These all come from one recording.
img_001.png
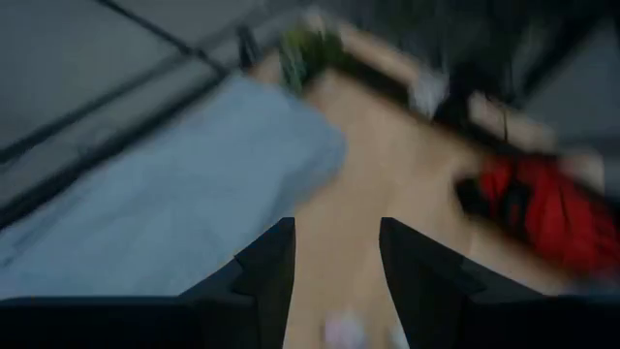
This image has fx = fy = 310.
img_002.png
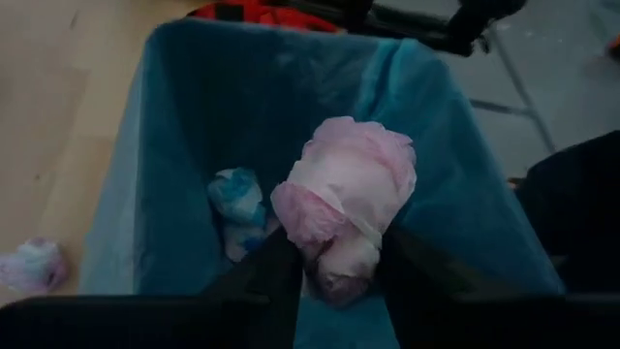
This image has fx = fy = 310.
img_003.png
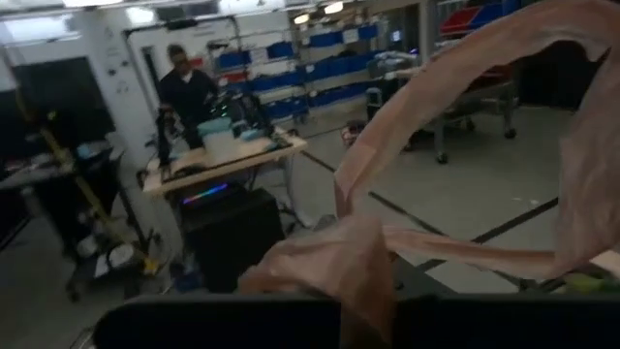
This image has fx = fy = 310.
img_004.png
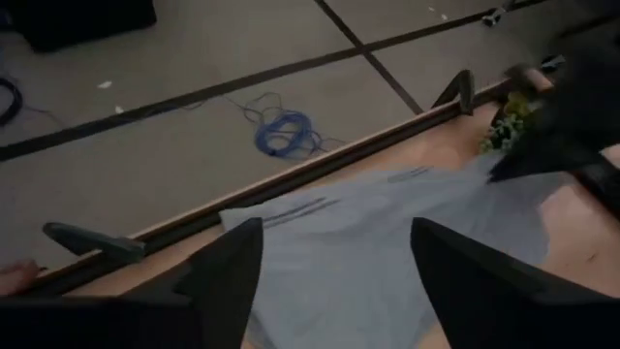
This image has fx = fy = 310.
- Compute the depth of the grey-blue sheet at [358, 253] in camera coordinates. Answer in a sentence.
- Its depth is about 41.4 cm.
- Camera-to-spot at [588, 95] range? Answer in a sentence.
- The spot at [588, 95] sits about 27.5 cm away.
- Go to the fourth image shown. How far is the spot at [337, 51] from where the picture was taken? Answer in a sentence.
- That's 201.3 cm.
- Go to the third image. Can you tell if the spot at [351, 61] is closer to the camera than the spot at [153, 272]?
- No
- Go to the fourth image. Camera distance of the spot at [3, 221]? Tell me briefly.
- About 116.3 cm from the camera.
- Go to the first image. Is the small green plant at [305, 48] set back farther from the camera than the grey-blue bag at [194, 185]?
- Yes
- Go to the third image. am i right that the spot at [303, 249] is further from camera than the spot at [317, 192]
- No
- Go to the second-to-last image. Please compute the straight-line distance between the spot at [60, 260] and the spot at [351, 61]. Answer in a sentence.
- That's roughly 515.7 cm.
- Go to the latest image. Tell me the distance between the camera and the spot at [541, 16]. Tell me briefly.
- About 265.3 cm.
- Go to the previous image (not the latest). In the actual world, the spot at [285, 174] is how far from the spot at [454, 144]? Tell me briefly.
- Looks like 221.3 cm.
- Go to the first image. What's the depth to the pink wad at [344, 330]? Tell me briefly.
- 34.0 cm, roughly.
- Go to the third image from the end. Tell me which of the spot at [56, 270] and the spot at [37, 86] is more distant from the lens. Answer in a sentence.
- The spot at [37, 86] is further.
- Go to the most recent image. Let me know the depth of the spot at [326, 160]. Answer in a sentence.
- It's 47.5 cm away.
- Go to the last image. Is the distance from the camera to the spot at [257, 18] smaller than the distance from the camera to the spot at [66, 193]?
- No
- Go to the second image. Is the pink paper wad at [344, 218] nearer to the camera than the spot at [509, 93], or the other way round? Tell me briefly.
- The pink paper wad at [344, 218], I think.
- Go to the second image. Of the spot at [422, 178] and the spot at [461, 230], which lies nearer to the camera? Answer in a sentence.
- That would be the spot at [461, 230].
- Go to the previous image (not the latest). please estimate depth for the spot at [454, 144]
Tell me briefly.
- Around 380.0 cm.
